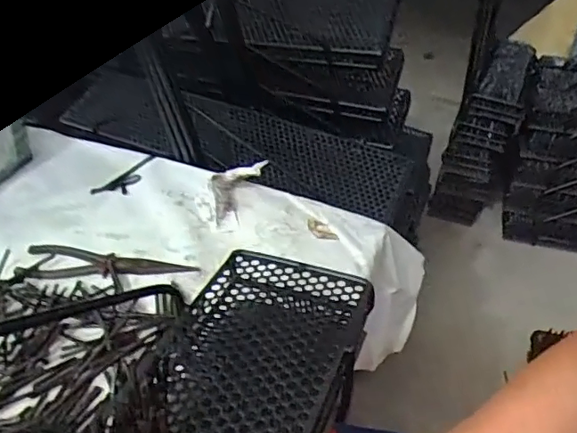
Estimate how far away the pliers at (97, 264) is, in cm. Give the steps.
Edge pixels: (17, 269), (199, 268)
Real span across the view: about 21.0 cm
Span in the image = sqrt((199 - 17)^2 + (269 - 268)^2) = 182 px
Focal length: about 570 px
Depth = focal length * real span / span in the image = 570 * 21.0 / 182 = 65.8 cm
